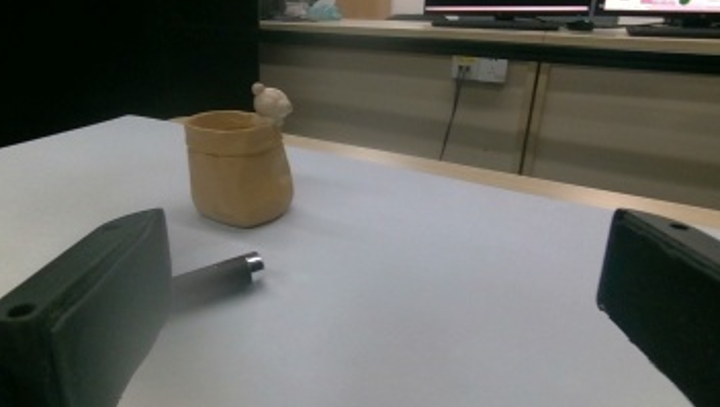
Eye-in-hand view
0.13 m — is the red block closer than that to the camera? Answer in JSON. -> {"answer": null}
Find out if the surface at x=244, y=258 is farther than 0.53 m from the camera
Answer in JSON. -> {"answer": false}
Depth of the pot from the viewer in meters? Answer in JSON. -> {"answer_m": 0.33}
